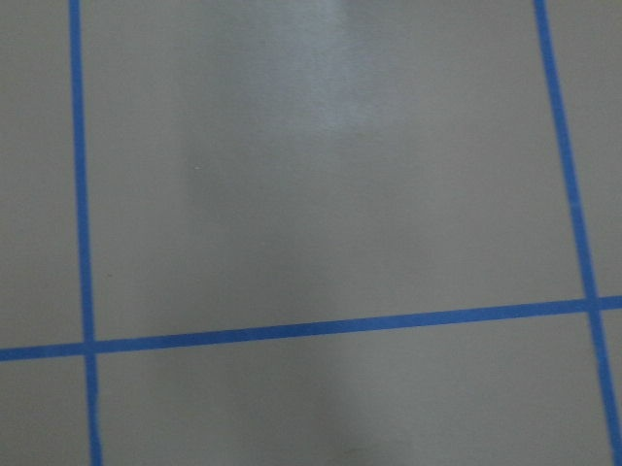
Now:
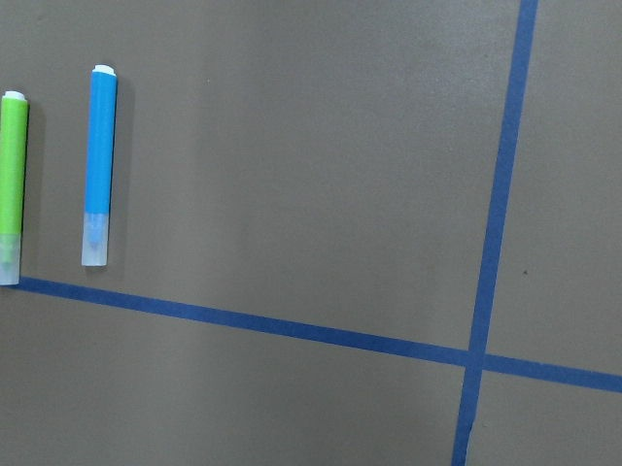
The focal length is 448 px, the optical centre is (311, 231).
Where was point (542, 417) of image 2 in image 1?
[139, 376]
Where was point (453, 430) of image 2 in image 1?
[80, 403]
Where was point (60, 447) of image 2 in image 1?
out of view
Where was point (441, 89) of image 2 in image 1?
[32, 159]
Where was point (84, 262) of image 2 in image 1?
out of view
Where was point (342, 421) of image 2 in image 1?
[1, 418]
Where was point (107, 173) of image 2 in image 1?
out of view
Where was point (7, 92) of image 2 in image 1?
out of view
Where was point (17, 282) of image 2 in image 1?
out of view
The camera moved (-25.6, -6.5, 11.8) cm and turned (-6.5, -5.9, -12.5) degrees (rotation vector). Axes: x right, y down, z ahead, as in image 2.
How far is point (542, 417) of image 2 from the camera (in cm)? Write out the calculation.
Match in image 1: (139, 376)
Lens distortion: small
Corrected for the turn = (139, 376) rotated by (6.5, 5.9, 12.5) degrees = (173, 285)
Disparity in x = 173 − 542 = -369 px
Pixels from centre = 173 − 311 = -138 px
Depth = (focal length × move right − pixels from centre × move ahead) / disparity = (448 × (-25.6) − (-138) × 11.8) / (-369) = (-11468.8 − (-1628.4)) / (-369) = -9840.4 / (-369) = 26.7 cm
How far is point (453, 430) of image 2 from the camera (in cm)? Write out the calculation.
Match in image 1: (80, 403)
Lens distortion: small
Corrected for the turn = (80, 403) rotated by (6.5, 5.9, 12.5) degrees = (118, 296)
Disparity in x = 118 − 453 = -335 px
Pixels from centre = 118 − 311 = -193 px
Depth = (focal length × move right − pixels from centre × move ahead) / disparity = (448 × (-25.6) − (-193) × 11.8) / (-335) = (-11468.8 − (-2277.4)) / (-335) = -9191.4 / (-335) = 27.4 cm
